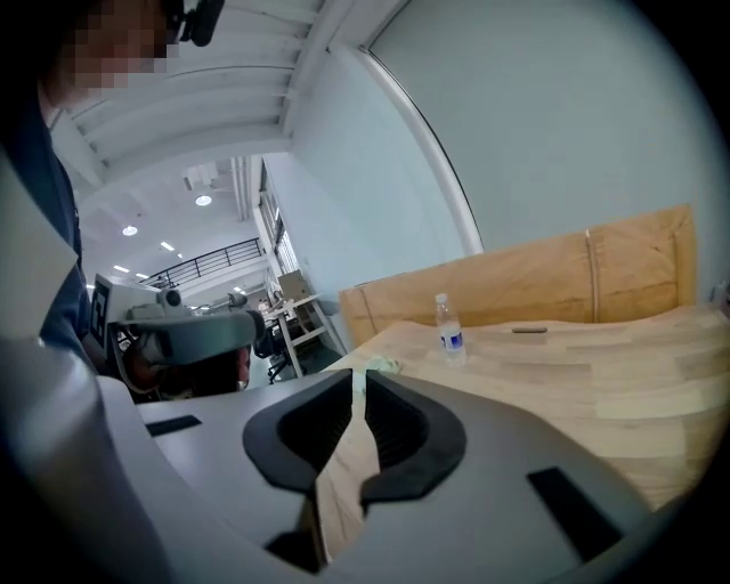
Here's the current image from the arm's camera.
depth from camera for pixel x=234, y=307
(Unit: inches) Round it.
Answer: 66 in
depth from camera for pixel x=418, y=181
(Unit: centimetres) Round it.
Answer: 69 cm
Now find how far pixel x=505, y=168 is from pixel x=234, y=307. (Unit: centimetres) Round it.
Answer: 249 cm
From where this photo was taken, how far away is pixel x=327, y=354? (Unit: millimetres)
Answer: 2139 mm
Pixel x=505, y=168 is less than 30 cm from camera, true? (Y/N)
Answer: N
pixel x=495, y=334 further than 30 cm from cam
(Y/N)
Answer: Y
